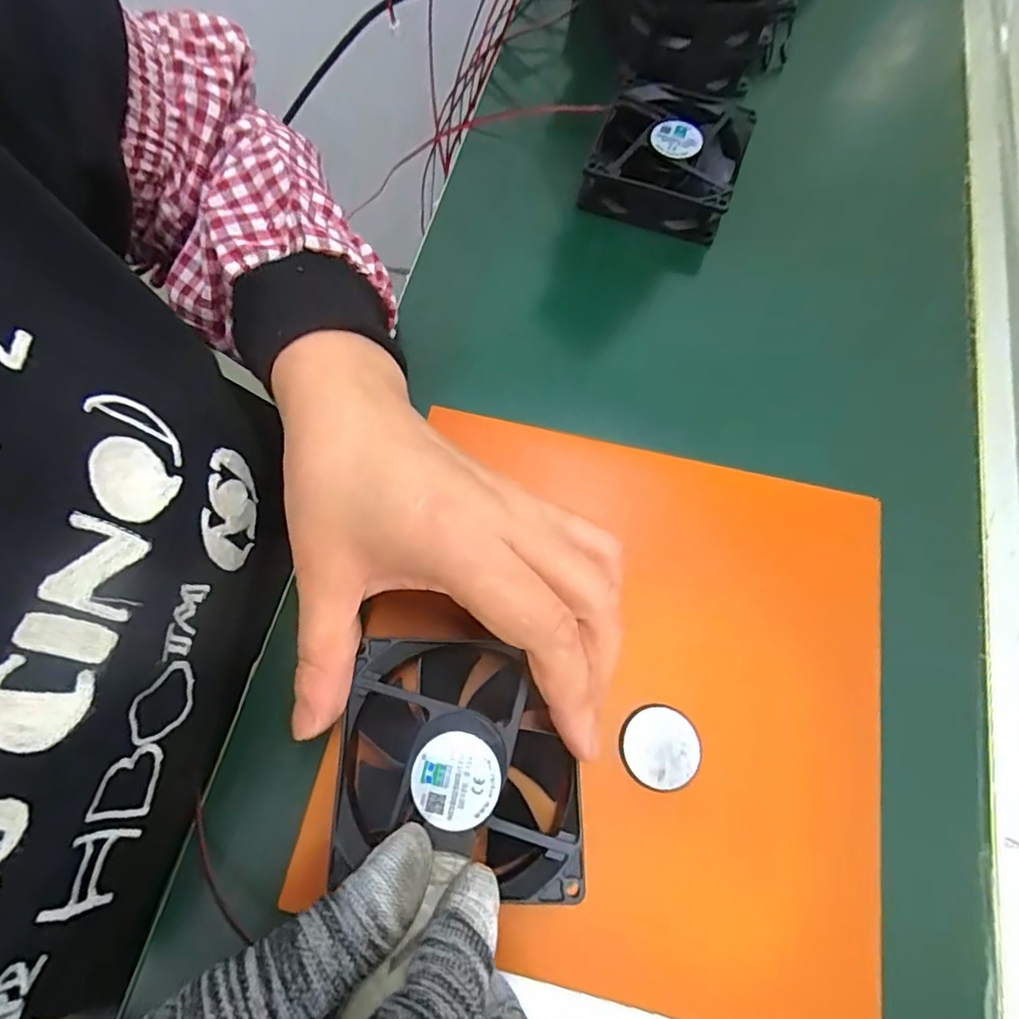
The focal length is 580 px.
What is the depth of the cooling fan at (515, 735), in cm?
19.4
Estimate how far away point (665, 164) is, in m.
0.316
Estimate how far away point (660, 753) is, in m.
0.211
